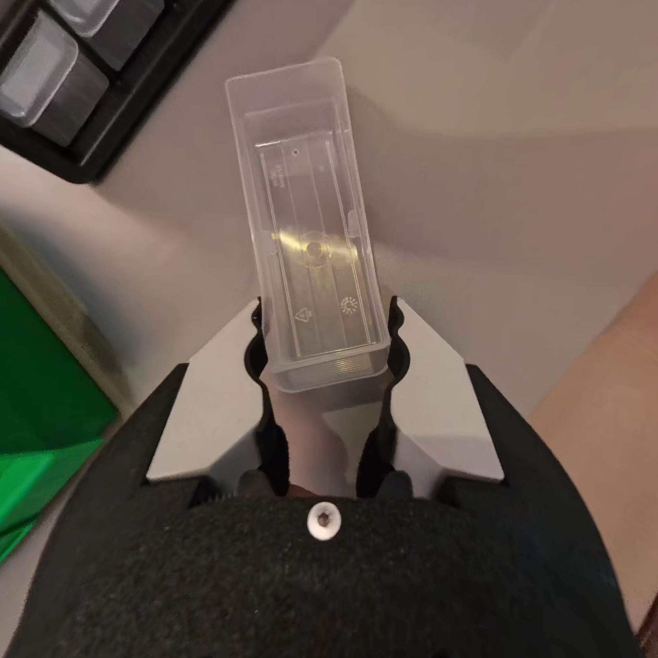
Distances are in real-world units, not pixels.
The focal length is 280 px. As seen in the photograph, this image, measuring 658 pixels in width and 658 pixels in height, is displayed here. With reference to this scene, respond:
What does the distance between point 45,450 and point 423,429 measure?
0.552ft

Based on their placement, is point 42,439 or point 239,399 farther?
point 42,439

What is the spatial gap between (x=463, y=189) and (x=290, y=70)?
0.118 meters

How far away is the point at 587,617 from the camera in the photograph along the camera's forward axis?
0.139 ft

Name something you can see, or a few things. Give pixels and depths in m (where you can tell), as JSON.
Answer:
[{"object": "white table", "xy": [498, 178], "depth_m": 0.156}, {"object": "black cabinet", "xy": [117, 117], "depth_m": 0.181}, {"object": "clear plastic drawer", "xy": [302, 199]}, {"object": "green block", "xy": [43, 409], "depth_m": 0.144}]

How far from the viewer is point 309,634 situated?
0.125ft

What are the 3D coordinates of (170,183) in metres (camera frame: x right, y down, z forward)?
(-0.110, -0.101, 0.192)

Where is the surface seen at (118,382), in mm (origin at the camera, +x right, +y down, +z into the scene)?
(-143, 37, 187)

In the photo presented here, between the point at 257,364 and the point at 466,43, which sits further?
the point at 466,43

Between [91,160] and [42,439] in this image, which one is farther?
[91,160]

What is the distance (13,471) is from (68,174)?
177 millimetres

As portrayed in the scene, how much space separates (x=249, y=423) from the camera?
0.071 metres

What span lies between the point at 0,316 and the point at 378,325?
23.3cm

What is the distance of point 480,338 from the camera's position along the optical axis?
0.500 feet

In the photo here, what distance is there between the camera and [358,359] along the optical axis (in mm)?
155

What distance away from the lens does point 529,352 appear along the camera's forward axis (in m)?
0.148

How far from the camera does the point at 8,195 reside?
215 millimetres

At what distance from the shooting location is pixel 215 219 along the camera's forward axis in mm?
184
